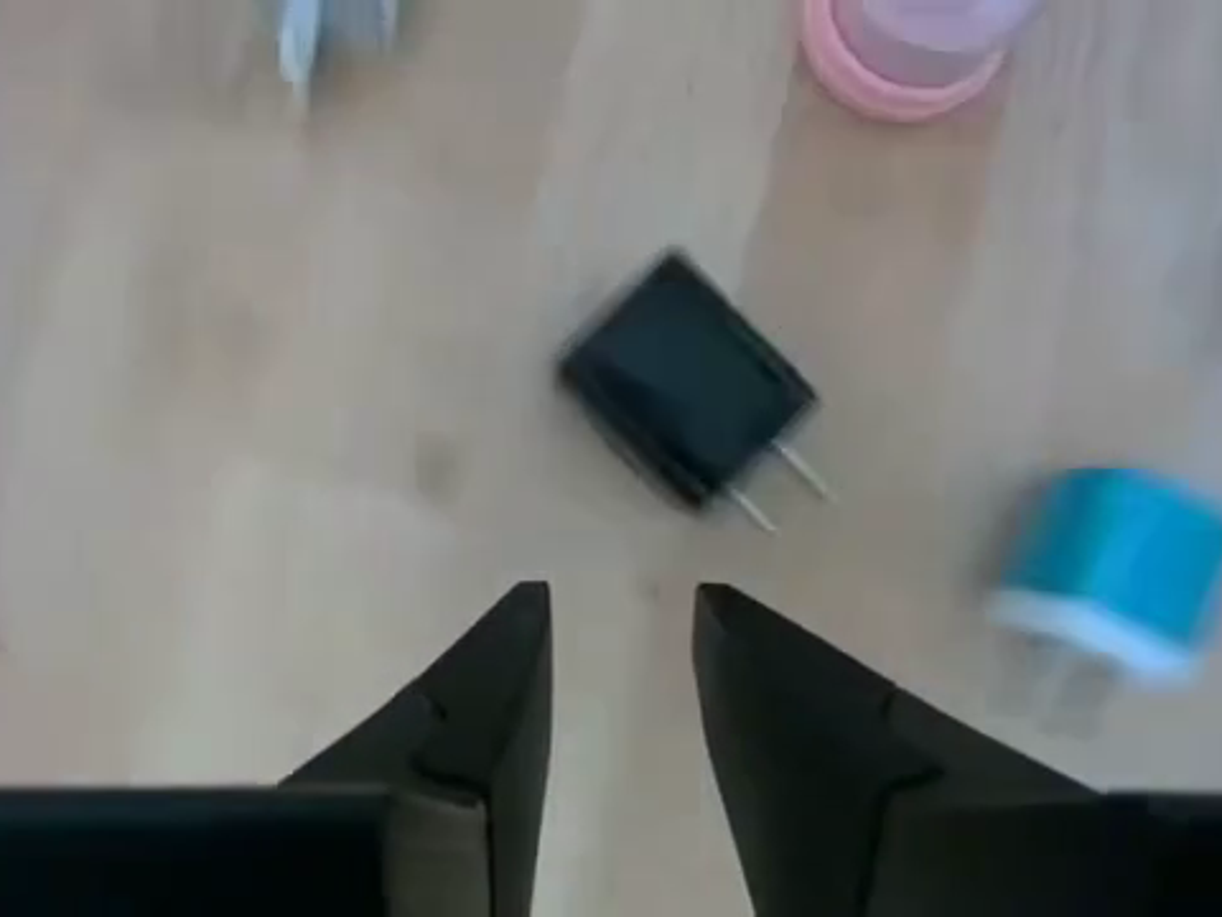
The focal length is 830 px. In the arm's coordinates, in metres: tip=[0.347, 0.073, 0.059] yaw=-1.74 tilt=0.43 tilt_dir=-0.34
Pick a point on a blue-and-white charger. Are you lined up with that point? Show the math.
Blue-and-white charger: pixel (1108, 566)
Where the gripper would land: (571, 583)
Error right in the picture ≈ 0.095 m
Error up in the picture ≈ 0.003 m
Picture right, in the arm's axes = (cos(yaw), sin(yaw)) = (cos(-1.74), sin(-1.74)) = (-0.168, -0.986)
Picture up, in the arm's axes = (-sin(yaw), cos(yaw)) = (0.986, -0.168)
Move = error right · picture right + error up · picture up = 0.095 · (-0.168, -0.986) + 0.003 · (0.986, -0.168) = (-0.013, -0.094) m
Target = tip + move = (0.347, 0.073) + (-0.013, -0.094) = (0.334, -0.021) m
Distance to move = √((-0.013)² + (-0.094)²) = 0.095 m
Lined up (within 0.02 m)? 0.095 ≥ 0.02, so no
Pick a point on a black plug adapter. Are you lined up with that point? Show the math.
Black plug adapter: pixel (686, 383)
Where the gripper would land: (571, 583)
Error right in the picture ≈ 0.022 m
Error up in the picture ≈ 0.039 m
Picture right, in the arm's axes = (cos(yaw), sin(yaw)) = (cos(-1.74), sin(-1.74)) = (-0.168, -0.986)
Picture up, in the arm's axes = (-sin(yaw), cos(yaw)) = (0.986, -0.168)
Move = error right · picture right + error up · picture up = 0.022 · (-0.168, -0.986) + 0.039 · (0.986, -0.168) = (0.035, -0.028) m
Target = tip + move = (0.347, 0.073) + (0.035, -0.028) = (0.382, 0.045) m
Distance to move = √(0.035² + (-0.028)²) = 0.045 m
Lined up (within 0.02 m)? 0.045 ≥ 0.02, so no
